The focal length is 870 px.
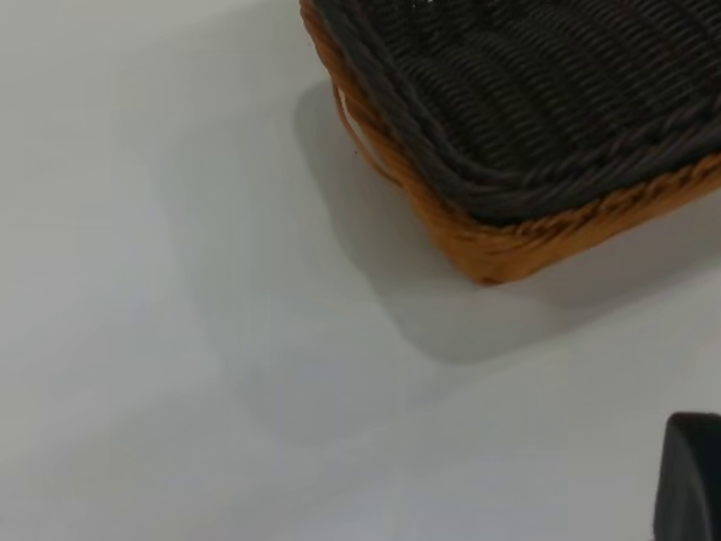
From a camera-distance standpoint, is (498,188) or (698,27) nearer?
(498,188)

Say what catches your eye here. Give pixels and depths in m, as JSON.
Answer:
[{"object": "black basket", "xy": [571, 56], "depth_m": 0.495}, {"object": "brown basket", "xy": [499, 245], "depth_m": 0.386}]

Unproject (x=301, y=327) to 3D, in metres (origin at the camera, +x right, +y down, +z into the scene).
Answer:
(-0.029, 0.028, 0.436)

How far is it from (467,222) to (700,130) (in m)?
0.103

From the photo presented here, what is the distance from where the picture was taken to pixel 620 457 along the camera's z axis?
40.5 cm

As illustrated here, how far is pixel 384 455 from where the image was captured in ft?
1.316

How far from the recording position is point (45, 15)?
0.546 m

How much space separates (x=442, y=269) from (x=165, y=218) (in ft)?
0.490

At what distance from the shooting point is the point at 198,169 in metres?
0.486

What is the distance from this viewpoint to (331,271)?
453 mm

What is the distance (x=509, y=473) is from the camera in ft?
1.309

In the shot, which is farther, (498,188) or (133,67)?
(133,67)

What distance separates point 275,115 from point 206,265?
10.5 centimetres

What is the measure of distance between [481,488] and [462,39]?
26.2 centimetres

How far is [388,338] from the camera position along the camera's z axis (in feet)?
1.419

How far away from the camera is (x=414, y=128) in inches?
14.64

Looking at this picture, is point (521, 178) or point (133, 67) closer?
point (521, 178)

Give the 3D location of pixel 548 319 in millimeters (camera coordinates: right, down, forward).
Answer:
(95, 25, 441)
